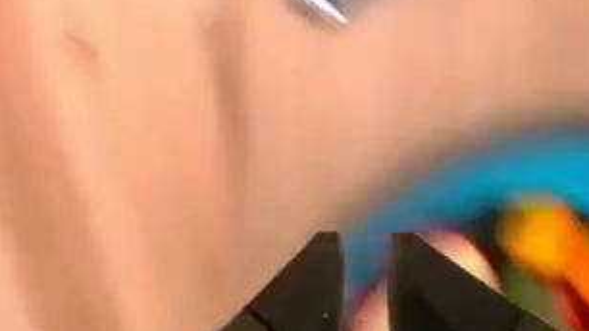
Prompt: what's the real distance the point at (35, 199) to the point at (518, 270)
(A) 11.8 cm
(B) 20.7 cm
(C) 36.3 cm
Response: (B) 20.7 cm

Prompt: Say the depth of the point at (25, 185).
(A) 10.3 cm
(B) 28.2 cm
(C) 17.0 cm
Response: (B) 28.2 cm

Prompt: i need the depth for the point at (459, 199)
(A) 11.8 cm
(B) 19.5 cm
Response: (B) 19.5 cm

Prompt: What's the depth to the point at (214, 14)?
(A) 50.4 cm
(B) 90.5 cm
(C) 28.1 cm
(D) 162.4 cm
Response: (C) 28.1 cm

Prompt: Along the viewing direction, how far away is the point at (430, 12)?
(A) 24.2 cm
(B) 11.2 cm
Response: (A) 24.2 cm

